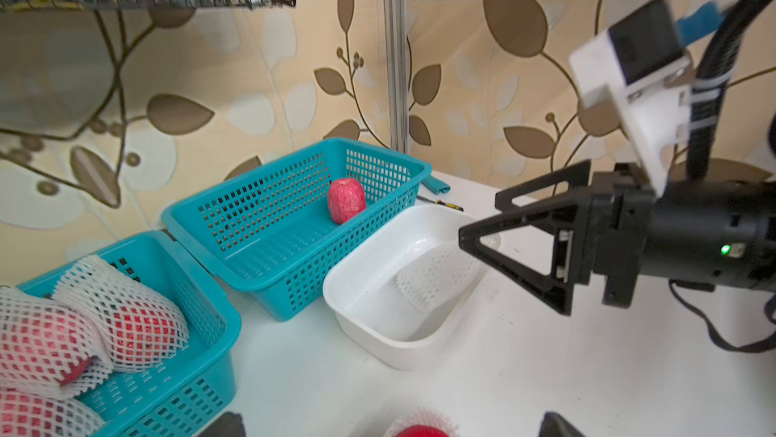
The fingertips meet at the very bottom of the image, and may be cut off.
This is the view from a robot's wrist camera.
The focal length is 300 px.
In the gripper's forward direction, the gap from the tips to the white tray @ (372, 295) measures 0.297 metres.
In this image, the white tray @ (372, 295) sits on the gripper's left.
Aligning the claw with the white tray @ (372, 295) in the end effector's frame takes 0.026 metres left and 0.151 metres down.
